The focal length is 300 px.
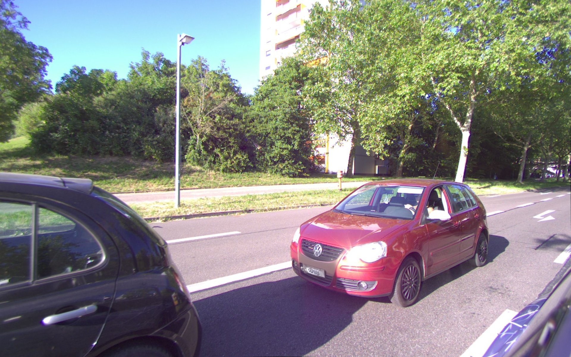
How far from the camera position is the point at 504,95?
23.8 m

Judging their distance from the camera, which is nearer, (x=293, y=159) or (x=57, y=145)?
(x=57, y=145)

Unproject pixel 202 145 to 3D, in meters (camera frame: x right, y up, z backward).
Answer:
(-5.67, 2.01, -21.10)

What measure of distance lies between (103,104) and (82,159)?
231 inches

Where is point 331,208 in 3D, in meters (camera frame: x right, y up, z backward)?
(0.80, -0.52, -4.79)

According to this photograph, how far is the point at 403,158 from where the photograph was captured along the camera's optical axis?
37.8 m

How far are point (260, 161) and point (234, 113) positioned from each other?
492 cm

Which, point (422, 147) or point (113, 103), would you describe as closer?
point (113, 103)

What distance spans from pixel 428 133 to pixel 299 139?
26.1 meters

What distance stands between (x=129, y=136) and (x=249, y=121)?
29.3 feet

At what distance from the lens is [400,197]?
5.40m

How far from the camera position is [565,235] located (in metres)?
7.35

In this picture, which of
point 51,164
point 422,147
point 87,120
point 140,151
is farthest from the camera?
point 422,147

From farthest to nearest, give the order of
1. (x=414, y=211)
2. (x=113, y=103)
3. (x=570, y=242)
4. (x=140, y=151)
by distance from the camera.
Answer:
(x=113, y=103)
(x=140, y=151)
(x=570, y=242)
(x=414, y=211)

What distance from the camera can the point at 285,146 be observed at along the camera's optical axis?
24.3 metres

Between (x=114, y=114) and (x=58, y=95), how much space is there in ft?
11.7

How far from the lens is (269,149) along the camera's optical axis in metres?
24.0

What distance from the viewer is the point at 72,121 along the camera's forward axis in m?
18.1

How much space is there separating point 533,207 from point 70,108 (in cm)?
2514

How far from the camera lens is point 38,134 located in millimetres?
18963

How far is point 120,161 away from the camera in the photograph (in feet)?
62.2

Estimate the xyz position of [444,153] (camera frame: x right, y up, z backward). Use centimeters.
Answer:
(2325, 303, -4221)
